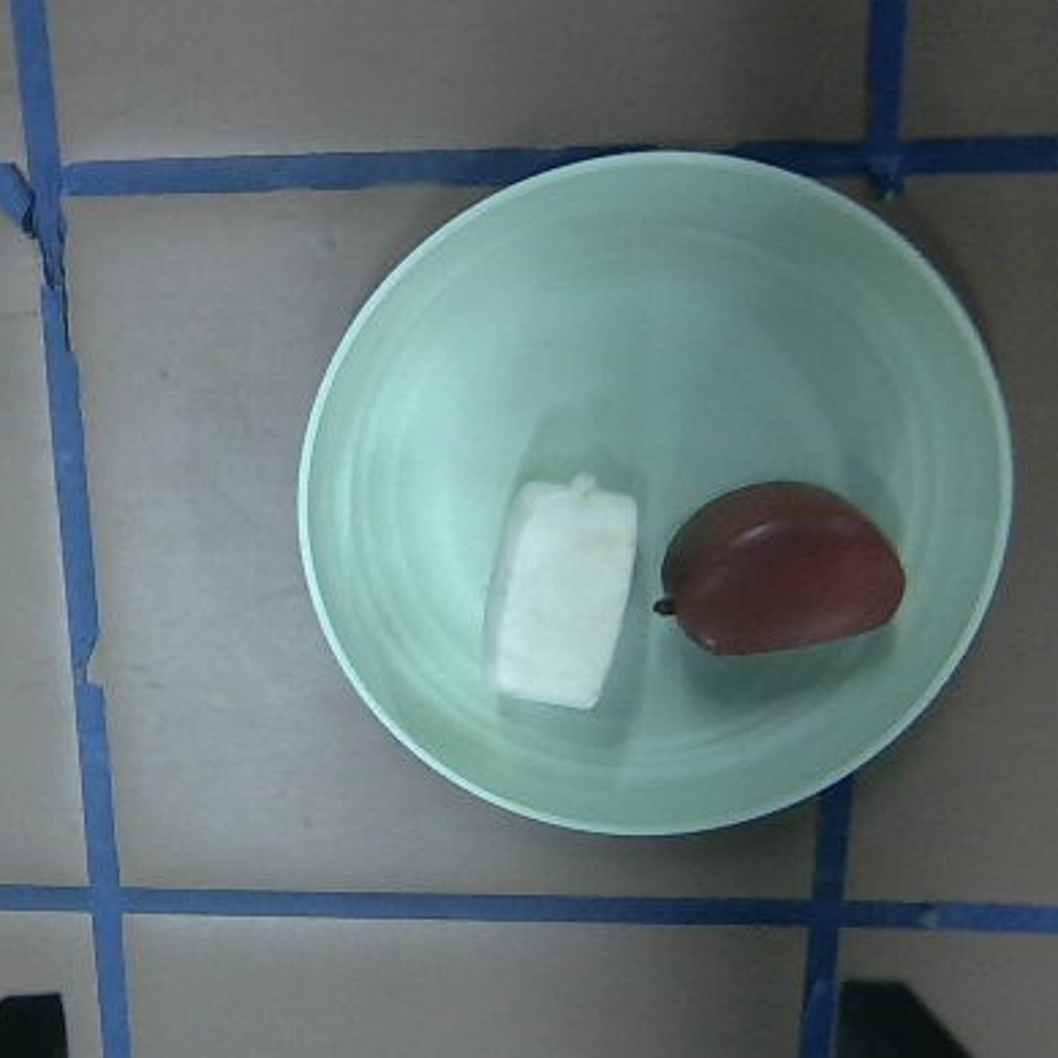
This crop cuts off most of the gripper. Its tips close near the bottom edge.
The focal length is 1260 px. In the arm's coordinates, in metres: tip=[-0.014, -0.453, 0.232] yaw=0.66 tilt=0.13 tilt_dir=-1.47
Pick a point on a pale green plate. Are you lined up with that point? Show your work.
Pale green plate: at (684, 325)
Spot straight below the gripper: (439, 590)
Gap right in the picture ~ 0.072 m
Gap up in the picture ~ 0.080 m
Picture right, in the arm's axes = (cos(yaw), sin(yaw)) = (cos(0.66), sin(0.66)) = (0.790, 0.613)
Picture up, in the arm's axes = (-sin(yaw), cos(yaw)) = (-0.613, 0.790)
Move = gap right * picture right + gap up * picture up = 0.072 * (0.790, 0.613) + 0.080 * (-0.613, 0.790) = (0.008, 0.107) m
Goal = tip + move = (-0.014, -0.453) + (0.008, 0.107) = (-0.006, -0.346) m
Distance to move = sqrt(0.008**2 + 0.107**2) = 0.107 m
Lined up (within 0.02 m)? 0.107 >= 0.02, so no
